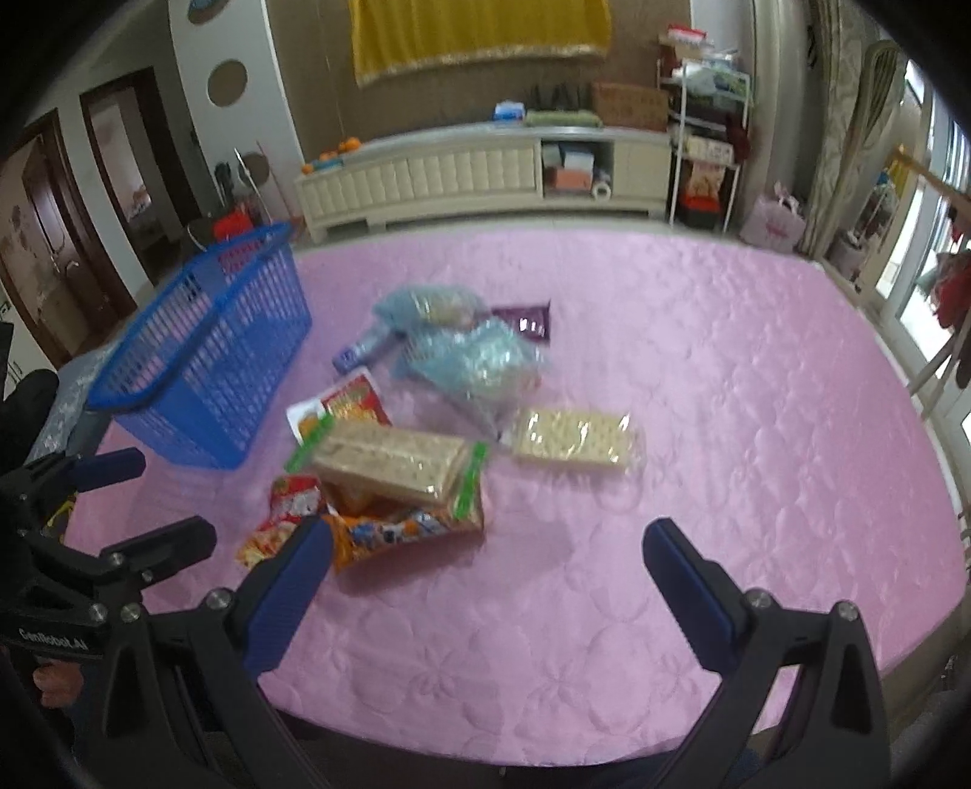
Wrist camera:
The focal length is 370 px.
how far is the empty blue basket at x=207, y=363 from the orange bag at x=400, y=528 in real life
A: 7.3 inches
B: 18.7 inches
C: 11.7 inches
A
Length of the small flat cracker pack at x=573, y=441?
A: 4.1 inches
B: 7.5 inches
A
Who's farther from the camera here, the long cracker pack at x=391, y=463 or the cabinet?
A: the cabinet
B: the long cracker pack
A
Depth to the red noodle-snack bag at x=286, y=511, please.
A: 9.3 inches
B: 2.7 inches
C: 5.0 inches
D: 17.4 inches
A
